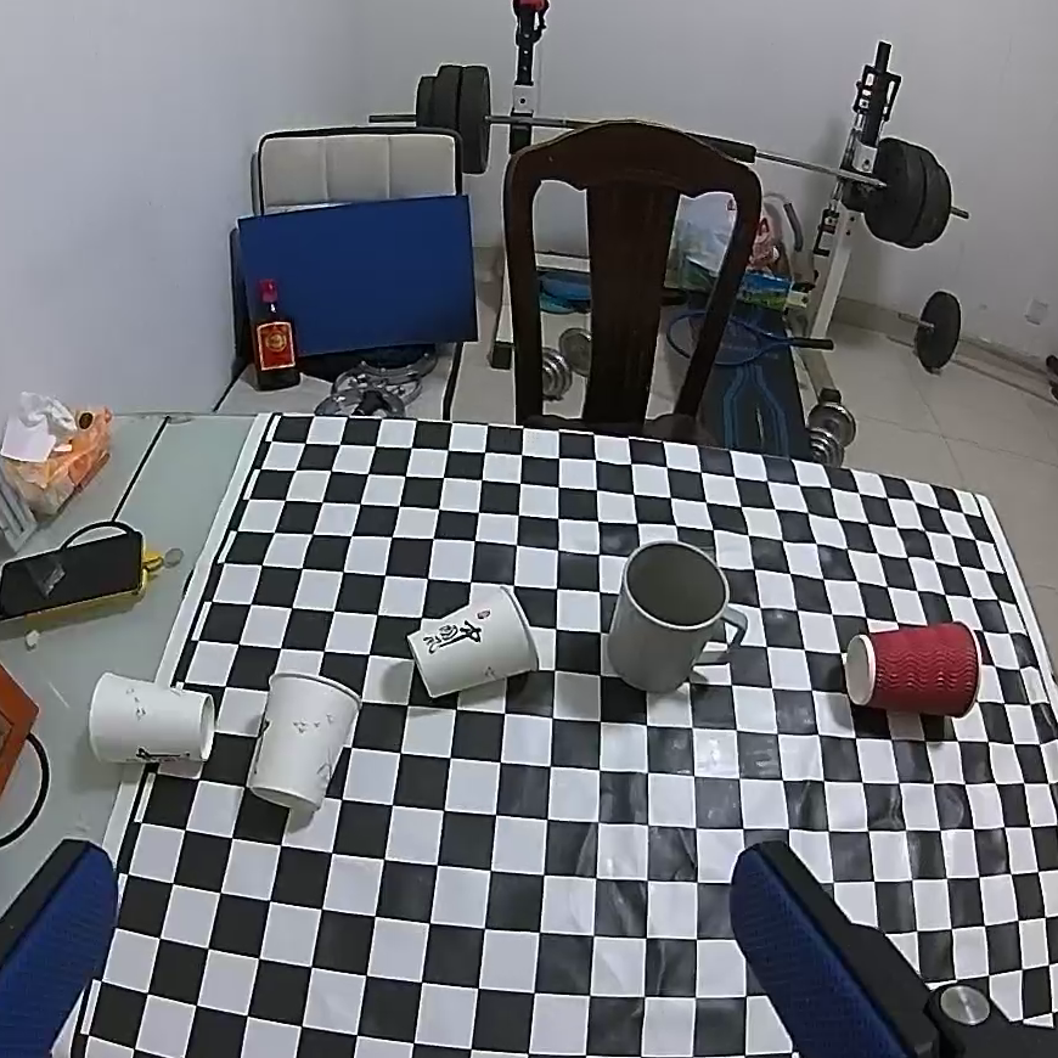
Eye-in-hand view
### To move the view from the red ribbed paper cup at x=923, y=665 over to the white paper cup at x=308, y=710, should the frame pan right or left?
Left.

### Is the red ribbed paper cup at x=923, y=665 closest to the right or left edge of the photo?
Right.

